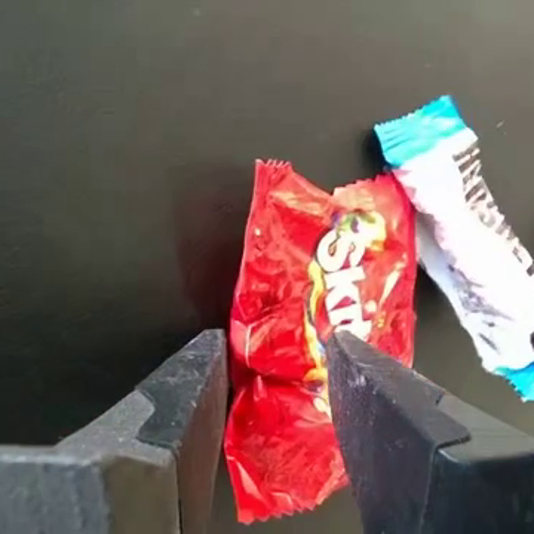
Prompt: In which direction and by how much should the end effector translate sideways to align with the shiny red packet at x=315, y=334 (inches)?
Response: 0.3 inches right.

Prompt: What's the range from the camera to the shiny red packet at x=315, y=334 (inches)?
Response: 4.1 inches.

